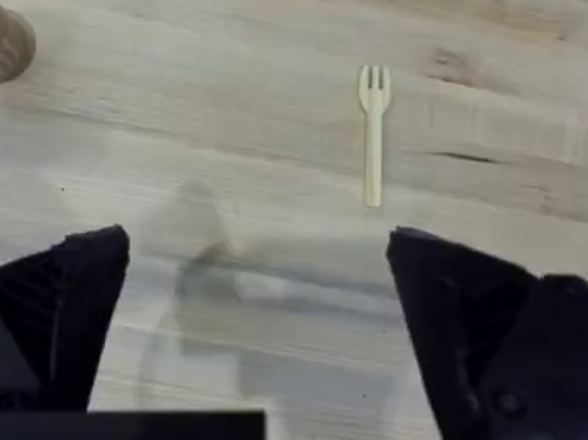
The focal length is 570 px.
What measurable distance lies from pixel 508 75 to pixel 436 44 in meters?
0.06

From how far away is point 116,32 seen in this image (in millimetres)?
432

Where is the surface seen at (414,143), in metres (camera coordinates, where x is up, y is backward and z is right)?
(0.061, -0.461, 0.095)

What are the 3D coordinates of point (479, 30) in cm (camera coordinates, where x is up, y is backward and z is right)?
(15.5, -47.3, 15.0)

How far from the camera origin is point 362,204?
45.2cm

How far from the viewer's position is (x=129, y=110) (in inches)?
16.95

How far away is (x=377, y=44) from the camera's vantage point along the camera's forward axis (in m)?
0.46

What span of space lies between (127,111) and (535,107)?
12.82 inches

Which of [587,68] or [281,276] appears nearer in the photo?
[281,276]

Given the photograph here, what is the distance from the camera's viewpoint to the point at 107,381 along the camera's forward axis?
16.51 inches

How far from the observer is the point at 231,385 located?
1.416 feet

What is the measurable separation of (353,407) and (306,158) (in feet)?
0.64

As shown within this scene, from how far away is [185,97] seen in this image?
0.44 m

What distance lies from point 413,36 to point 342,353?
257 mm

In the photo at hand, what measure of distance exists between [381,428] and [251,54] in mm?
306

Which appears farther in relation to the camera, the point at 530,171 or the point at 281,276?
the point at 530,171

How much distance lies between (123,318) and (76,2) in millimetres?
246

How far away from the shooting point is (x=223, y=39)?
443 millimetres

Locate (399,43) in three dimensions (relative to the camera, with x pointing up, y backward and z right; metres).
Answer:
(0.143, -0.463, 0.084)

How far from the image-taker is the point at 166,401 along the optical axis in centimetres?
42.6

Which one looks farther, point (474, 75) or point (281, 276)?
point (474, 75)
